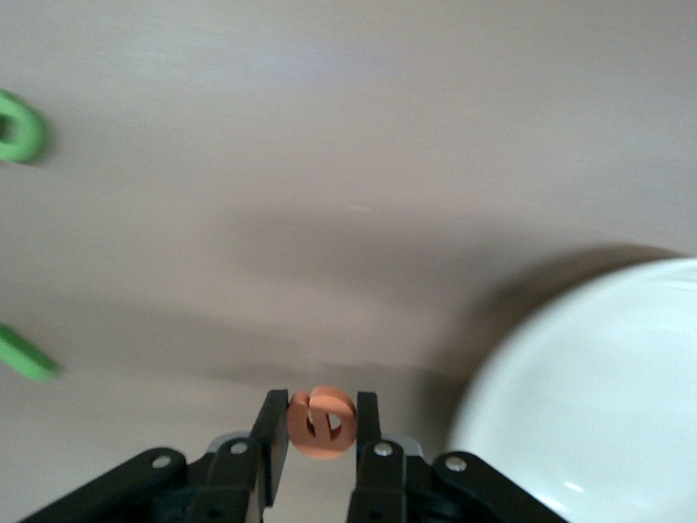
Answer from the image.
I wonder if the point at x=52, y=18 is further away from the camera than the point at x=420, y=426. No
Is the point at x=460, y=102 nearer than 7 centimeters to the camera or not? No
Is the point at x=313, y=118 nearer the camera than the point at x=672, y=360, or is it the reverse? The point at x=313, y=118 is nearer.
